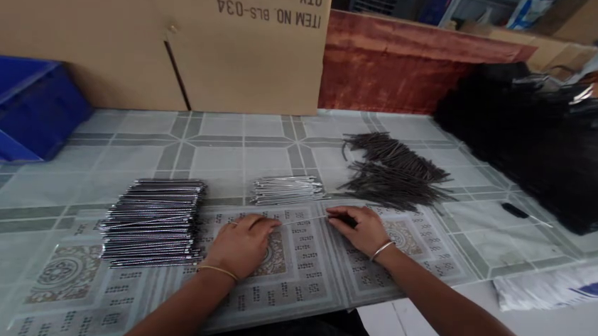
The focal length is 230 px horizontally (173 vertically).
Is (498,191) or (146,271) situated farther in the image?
(498,191)

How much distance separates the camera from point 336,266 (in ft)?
1.093

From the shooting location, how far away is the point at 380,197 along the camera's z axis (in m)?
0.471

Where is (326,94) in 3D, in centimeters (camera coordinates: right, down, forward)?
(8.8, -28.9, 74.3)

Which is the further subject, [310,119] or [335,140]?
[310,119]

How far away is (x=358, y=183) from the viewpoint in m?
0.504

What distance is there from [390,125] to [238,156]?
50.8cm

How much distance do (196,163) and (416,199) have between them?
1.627 ft

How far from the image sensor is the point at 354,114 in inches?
31.01

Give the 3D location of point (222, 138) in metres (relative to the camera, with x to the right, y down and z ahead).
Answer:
(-0.184, -0.092, 0.613)

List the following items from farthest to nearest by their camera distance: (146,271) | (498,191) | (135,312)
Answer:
(498,191) → (146,271) → (135,312)

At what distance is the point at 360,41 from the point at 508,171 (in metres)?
0.624

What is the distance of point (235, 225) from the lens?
1.110ft

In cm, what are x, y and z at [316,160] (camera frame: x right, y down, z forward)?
(4.4, -2.1, 56.7)

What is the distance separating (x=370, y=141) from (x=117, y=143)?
57.8 cm

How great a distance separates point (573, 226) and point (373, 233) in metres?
0.558

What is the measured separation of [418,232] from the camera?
0.404 m

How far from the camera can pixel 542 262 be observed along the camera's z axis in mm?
366

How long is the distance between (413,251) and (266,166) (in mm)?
387

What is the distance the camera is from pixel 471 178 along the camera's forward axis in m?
0.573

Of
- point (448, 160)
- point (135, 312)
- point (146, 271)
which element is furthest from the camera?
point (448, 160)

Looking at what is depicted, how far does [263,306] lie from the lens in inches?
11.12

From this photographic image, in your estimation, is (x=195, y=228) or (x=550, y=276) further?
(x=550, y=276)
